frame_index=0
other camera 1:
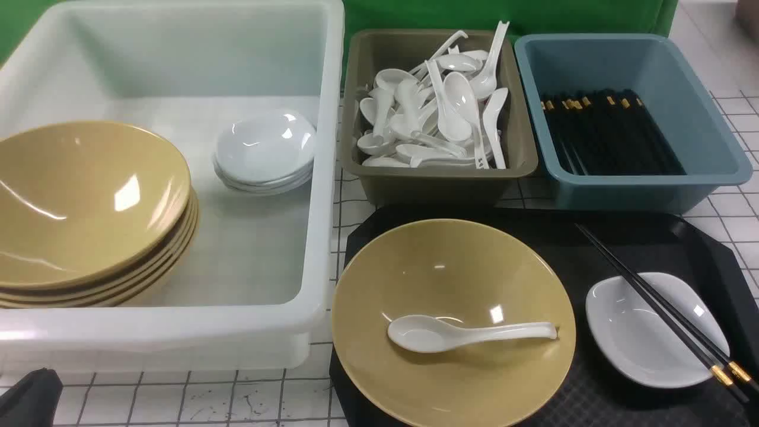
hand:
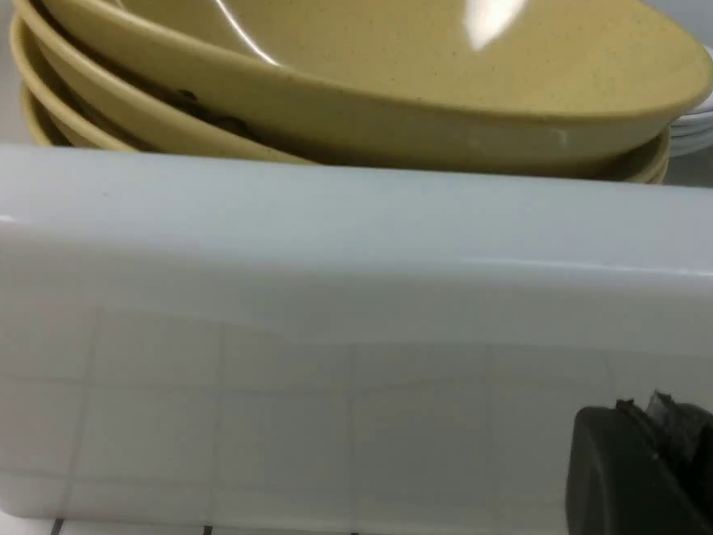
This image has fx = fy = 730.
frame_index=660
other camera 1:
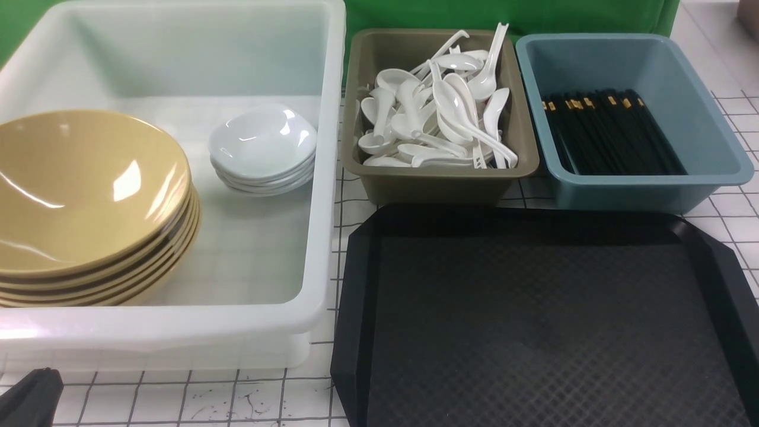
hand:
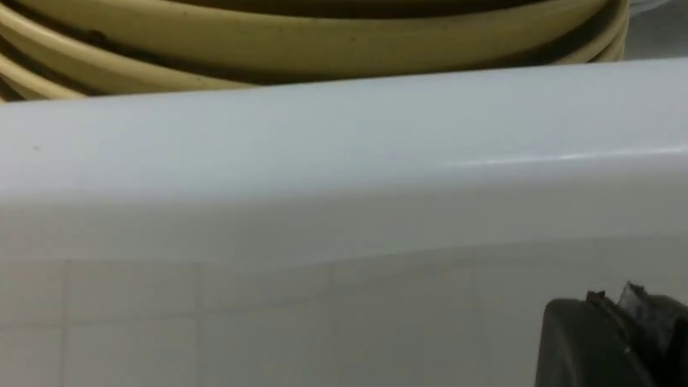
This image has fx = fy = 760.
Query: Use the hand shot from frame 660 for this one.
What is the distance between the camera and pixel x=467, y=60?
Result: 18.1 centimetres or so.
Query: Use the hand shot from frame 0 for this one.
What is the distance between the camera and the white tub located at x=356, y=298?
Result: The white tub located at x=356, y=298 sits about 12.8 centimetres away.
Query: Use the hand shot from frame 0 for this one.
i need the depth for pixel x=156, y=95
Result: Depth: 17.4 centimetres.
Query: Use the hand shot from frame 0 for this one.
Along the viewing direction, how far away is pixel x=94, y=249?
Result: It's 12.6 centimetres away.
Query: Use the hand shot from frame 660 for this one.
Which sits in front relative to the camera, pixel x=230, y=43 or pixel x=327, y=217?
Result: That would be pixel x=327, y=217.
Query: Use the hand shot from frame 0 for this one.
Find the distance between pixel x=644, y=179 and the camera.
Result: Roughly 20.6 centimetres.
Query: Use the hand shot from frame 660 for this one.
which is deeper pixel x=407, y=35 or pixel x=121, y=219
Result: It's pixel x=407, y=35.
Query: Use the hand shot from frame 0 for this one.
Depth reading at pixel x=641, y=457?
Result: That's 9.8 centimetres.
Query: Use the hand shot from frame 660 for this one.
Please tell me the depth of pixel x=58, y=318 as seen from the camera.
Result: Approximately 18.0 centimetres.
